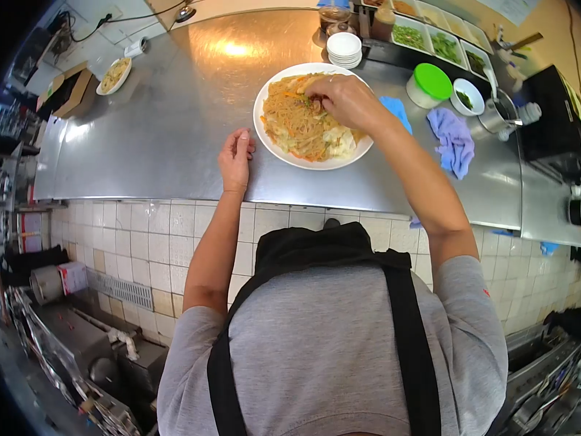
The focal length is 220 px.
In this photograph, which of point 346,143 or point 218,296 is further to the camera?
point 346,143

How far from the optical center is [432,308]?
0.187 meters

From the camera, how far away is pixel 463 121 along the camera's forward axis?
1.337ft

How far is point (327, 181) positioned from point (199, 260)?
303mm

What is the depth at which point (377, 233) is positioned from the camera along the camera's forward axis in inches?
48.95

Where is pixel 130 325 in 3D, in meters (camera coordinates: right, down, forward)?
(-1.424, 0.891, 1.395)

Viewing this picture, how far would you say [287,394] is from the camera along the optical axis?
13.5 centimetres

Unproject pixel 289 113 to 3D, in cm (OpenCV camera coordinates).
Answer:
(-0.5, -19.5, 38.6)

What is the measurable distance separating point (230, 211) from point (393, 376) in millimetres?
348

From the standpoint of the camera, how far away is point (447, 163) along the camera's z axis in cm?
41.9

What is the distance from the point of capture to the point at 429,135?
17.12 inches

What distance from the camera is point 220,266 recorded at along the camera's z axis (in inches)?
13.88

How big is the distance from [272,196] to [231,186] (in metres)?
0.095

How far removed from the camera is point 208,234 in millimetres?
368

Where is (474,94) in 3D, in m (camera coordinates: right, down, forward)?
(0.491, -0.356, 0.383)

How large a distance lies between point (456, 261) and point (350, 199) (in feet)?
0.955

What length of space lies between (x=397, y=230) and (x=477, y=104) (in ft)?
3.099

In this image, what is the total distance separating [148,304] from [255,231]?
42.73 inches

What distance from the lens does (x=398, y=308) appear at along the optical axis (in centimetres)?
18.0
